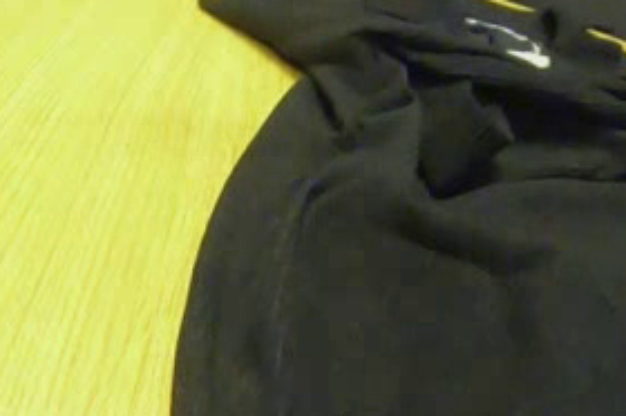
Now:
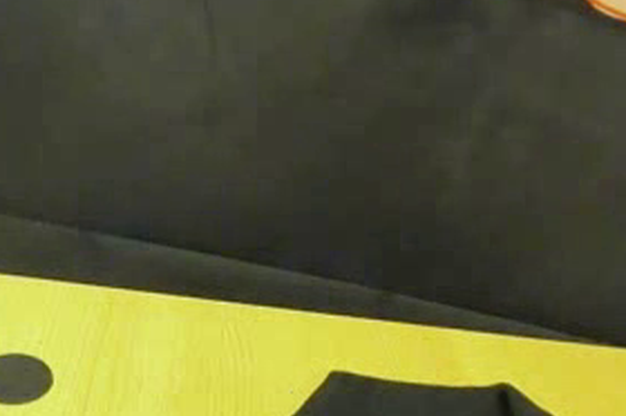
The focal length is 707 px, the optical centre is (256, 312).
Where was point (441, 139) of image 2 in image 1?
out of view
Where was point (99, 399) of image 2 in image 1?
out of view
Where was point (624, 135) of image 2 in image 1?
out of view
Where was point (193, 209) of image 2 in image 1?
out of view
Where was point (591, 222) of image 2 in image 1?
out of view
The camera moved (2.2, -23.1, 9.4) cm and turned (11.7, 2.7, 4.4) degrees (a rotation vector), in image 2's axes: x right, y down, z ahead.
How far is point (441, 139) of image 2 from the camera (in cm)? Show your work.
Match in image 1: out of view, so can't triangulate
Depth ~ 58.7 cm
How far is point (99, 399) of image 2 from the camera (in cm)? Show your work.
Match in image 1: out of view, so can't triangulate
Depth ~ 40.2 cm
